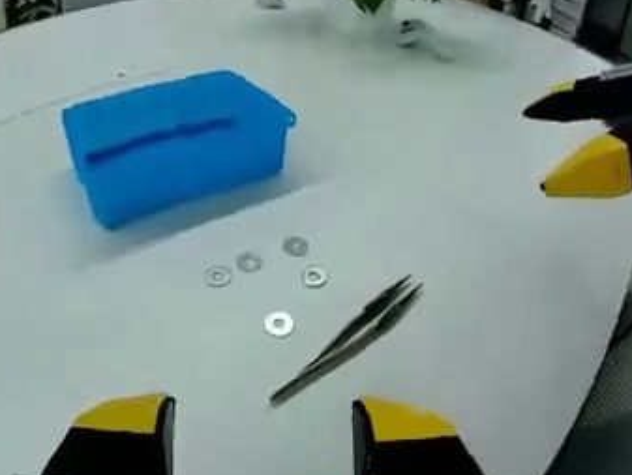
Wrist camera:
[INFO] distance from camera to the tweezers seen at (x=347, y=337): 22.1 centimetres
[INFO] shallower of the spot at pixel (x=70, y=32) and the spot at pixel (x=531, y=278): The spot at pixel (x=531, y=278)
[INFO] estimated depth of the spot at pixel (x=559, y=76): 74.7 centimetres
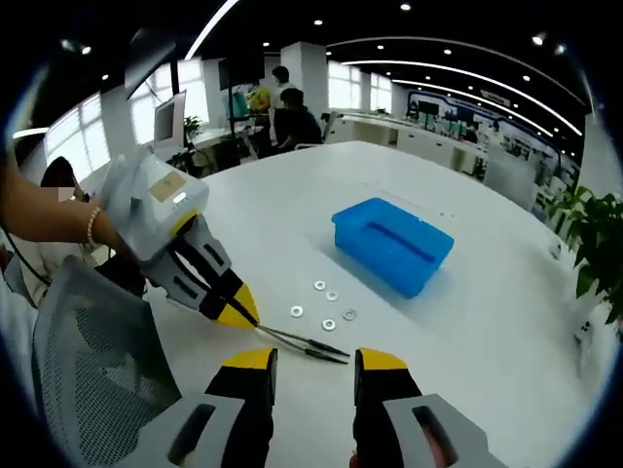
[INFO] distance from camera to the container seen at (x=393, y=243): 33.9 centimetres
[INFO] shallower of the tweezers seen at (x=317, y=355) and the washers seen at (x=333, y=294): The tweezers
[INFO] estimated depth of the spot at pixel (x=442, y=130): 369.3 centimetres
